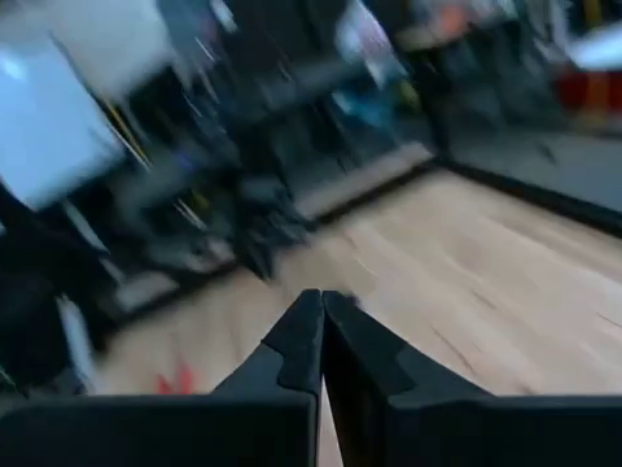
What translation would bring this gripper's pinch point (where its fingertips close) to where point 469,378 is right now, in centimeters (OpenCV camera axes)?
(14.7, 11.8, 29.6)

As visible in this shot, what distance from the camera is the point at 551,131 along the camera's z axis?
8.745ft

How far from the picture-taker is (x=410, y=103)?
10.319ft

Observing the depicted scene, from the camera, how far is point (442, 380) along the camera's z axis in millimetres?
62

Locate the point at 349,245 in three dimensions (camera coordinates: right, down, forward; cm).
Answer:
(6.3, 2.1, 71.5)

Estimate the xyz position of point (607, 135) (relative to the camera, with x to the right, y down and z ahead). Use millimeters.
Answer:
(1598, -530, 2363)

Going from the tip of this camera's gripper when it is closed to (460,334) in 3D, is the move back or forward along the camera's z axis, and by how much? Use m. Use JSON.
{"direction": "forward", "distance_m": 0.347}

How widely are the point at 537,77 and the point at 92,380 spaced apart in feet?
12.43

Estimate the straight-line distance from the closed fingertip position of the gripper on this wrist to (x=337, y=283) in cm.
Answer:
52.6

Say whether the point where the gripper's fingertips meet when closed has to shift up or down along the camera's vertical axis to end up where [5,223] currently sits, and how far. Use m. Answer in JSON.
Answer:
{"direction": "up", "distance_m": 0.035}

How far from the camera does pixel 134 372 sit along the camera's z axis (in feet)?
2.08

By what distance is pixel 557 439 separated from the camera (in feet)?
0.12

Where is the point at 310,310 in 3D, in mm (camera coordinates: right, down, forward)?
(0, 17, 90)

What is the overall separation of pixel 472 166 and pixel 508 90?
308.6 cm

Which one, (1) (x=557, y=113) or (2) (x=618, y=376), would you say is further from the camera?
(1) (x=557, y=113)

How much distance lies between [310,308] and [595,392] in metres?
0.36

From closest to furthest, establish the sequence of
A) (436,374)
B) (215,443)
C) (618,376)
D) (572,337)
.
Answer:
(215,443) → (436,374) → (618,376) → (572,337)

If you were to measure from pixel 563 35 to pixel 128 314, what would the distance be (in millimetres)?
3868

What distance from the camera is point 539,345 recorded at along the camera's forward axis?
1.333ft

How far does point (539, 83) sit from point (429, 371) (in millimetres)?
3880

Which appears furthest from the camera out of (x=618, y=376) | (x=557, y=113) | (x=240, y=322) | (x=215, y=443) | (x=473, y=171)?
(x=557, y=113)

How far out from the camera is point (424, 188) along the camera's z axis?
78.6 centimetres

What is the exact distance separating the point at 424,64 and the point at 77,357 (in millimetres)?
2339

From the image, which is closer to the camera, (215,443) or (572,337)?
(215,443)

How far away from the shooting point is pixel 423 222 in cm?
68.7

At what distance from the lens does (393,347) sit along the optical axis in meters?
0.07
